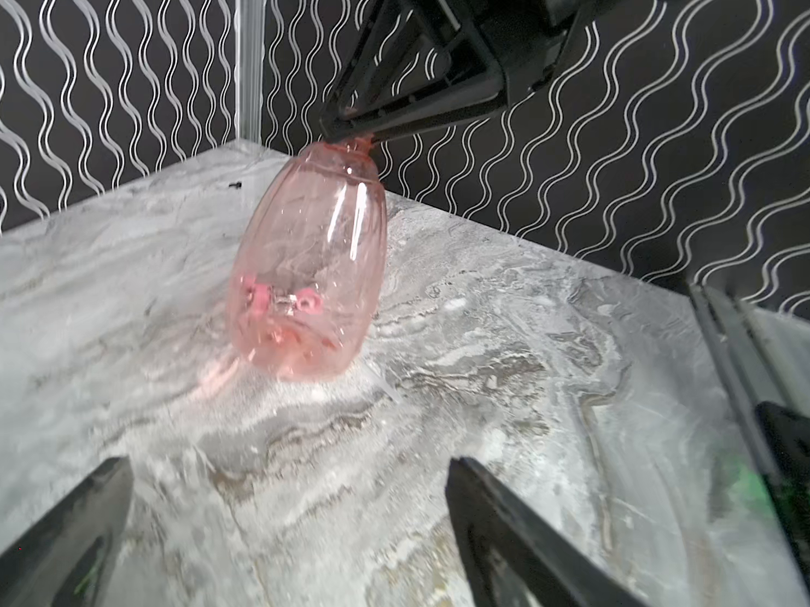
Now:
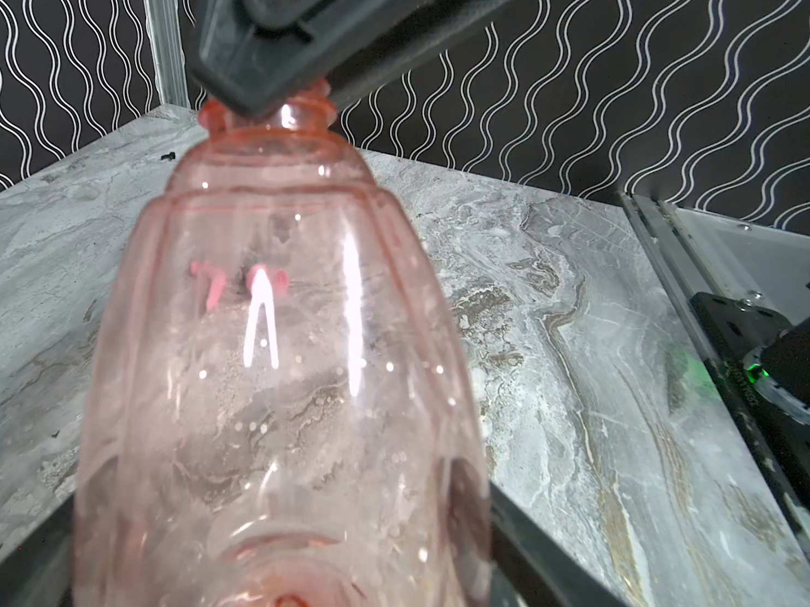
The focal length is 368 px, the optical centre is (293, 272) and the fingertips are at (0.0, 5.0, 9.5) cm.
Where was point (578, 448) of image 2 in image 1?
[596, 532]
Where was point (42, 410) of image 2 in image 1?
[100, 383]
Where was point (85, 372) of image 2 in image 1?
[138, 359]
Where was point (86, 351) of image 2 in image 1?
[142, 340]
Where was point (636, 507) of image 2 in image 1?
[652, 606]
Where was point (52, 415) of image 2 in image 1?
[106, 389]
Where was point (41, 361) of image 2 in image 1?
[105, 343]
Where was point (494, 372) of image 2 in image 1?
[515, 436]
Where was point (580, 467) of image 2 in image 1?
[594, 551]
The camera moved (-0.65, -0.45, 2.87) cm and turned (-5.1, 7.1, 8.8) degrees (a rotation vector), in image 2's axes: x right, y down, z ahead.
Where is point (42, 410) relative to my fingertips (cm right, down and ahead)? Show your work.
Same point in image 1: (100, 383)
Lens distortion: small, but non-square pixels can throw off triangulation
Depth: about 23.9 cm
Right of the camera: about -16.3 cm
Down from the camera: about 8.4 cm
From the fingertips = (right, down, depth) - fingertips = (-16.3, 8.4, 23.9) - (0.0, 5.0, 9.5) = (-16.3, 3.4, 14.4) cm
Between the fingers? no
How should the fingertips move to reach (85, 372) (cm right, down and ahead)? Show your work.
Same point in image 1: (138, 359)
Lens distortion: small
Corrected for the turn = (138, 359) rotated by (5.1, -7.1, -8.8) degrees = (99, 356)
Disparity in y = 356 - 372 = -16 px
Pixels from centre = 356 - 272 = 84 px
Depth = (focal length * move down - pixels from centre * move ahead) / disparity = (368 * (-0.45) - 84 * 2.87) / (-16) = (-165.6 - 241.08) / (-16) = -406.68 / (-16) = 25.4 cm
Right of the camera: about -14.4 cm
Down from the camera: about 6.5 cm
From the fingertips = (right, down, depth) - fingertips = (-14.4, 6.5, 25.4) - (0.0, 5.0, 9.5) = (-14.4, 1.5, 15.9) cm
Between the fingers? no
